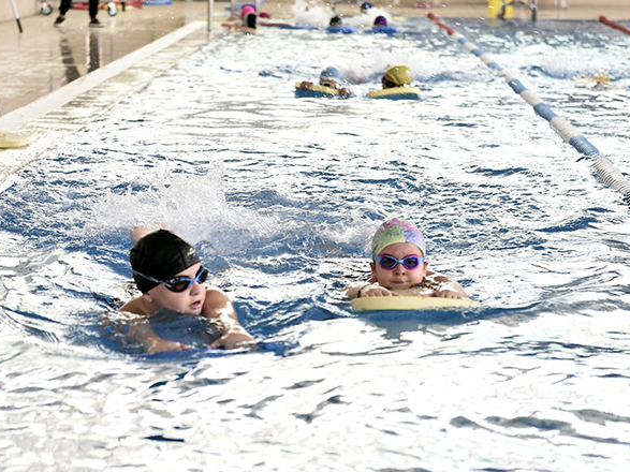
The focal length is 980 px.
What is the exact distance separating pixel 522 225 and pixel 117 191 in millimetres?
2029

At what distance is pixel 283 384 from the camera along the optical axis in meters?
2.71

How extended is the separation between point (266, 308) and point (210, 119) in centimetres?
411

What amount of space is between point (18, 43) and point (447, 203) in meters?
9.14

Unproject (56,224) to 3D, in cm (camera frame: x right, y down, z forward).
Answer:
(-115, -5, 431)

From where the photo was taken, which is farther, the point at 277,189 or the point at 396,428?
the point at 277,189

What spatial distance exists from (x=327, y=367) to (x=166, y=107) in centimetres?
523

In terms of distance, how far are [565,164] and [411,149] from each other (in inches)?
37.4

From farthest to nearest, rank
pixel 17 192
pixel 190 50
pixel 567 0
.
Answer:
1. pixel 567 0
2. pixel 190 50
3. pixel 17 192

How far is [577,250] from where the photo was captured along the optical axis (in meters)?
4.16

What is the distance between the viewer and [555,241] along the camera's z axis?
14.1 feet

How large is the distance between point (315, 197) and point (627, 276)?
1.70 metres

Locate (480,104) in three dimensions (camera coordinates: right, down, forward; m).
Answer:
(1.40, -1.11, 8.38)

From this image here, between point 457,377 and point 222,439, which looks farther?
point 457,377

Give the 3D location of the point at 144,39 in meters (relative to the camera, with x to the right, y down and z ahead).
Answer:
(-2.35, -2.71, 13.42)

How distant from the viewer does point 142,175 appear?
17.6ft

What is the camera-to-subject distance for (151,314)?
3.04 meters

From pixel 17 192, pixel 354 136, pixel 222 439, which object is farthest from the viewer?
pixel 354 136

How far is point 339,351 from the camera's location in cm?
298

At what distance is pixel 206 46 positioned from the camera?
12.4 metres

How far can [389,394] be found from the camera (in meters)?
2.68

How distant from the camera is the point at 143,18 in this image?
1739 centimetres

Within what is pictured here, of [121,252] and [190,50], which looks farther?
[190,50]
